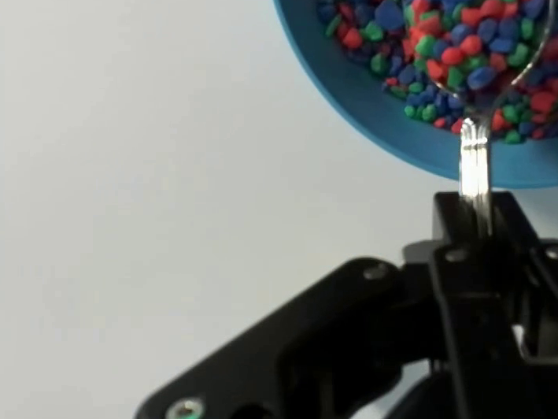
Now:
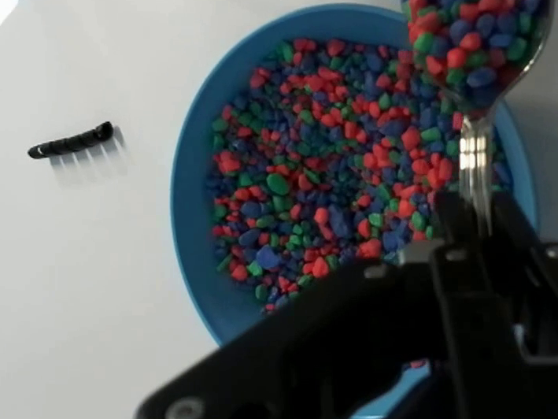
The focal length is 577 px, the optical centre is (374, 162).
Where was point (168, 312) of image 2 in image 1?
[193, 132]
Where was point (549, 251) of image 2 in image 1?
on the gripper
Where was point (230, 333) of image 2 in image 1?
[356, 110]
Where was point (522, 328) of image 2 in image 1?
on the gripper
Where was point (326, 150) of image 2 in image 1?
out of view
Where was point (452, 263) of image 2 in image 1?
on the gripper
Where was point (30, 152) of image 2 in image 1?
out of view
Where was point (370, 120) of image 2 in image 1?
out of view
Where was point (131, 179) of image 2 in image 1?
out of view
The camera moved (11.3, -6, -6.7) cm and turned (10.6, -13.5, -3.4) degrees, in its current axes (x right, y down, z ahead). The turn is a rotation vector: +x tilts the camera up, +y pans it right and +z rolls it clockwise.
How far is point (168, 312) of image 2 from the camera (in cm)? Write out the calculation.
In image 1: (193, 132)
Lens distortion: small
Without the rotation = (193, 132) rotated by (-10.6, 13.5, 3.4) degrees = (333, 232)
Shift in x = 333 − 168 = 165 px
Pixels from centre = 333 − 374 = -41 px
Depth = (focal length × move right − pixels from centre × move ahead) / shift = (577 × 11.3 − (-41) × (-6.7)) / 165 = (6520.1 − 274.7) / 165 = 6245.4 / 165 = 37.9 cm
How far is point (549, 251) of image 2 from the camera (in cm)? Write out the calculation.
In image 1: it moves with the camera, so can't triangulate
Depth ≈ 12.9 cm
